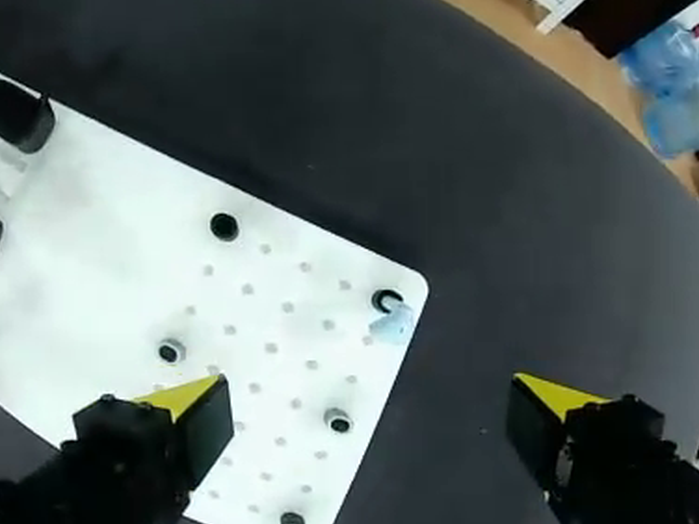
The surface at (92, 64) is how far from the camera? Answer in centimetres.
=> Roughly 17.0 cm.
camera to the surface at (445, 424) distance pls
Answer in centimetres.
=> 18.8 cm.
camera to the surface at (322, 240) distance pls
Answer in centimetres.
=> About 18.0 cm.
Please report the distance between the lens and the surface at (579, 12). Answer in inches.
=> It's roughly 46.8 in from the lens.
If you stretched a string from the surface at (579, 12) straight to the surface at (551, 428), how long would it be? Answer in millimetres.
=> Around 1788 mm.
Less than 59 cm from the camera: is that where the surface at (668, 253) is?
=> yes
